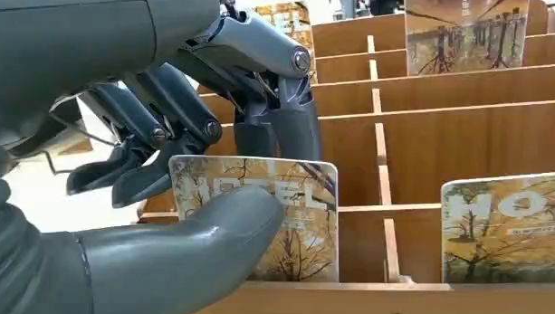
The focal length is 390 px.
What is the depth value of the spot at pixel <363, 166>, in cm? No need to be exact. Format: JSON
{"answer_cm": 18}

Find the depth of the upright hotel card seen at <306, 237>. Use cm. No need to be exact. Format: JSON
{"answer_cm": 13}

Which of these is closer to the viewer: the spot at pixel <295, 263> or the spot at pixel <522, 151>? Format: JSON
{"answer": "spot at pixel <295, 263>"}

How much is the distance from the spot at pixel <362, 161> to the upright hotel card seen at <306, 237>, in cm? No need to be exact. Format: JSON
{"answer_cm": 7}

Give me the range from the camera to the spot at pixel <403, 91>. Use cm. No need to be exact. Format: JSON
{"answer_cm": 19}

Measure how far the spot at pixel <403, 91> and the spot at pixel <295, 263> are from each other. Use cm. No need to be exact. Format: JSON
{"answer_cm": 10}

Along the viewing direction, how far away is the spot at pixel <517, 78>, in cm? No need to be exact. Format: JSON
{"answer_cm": 18}

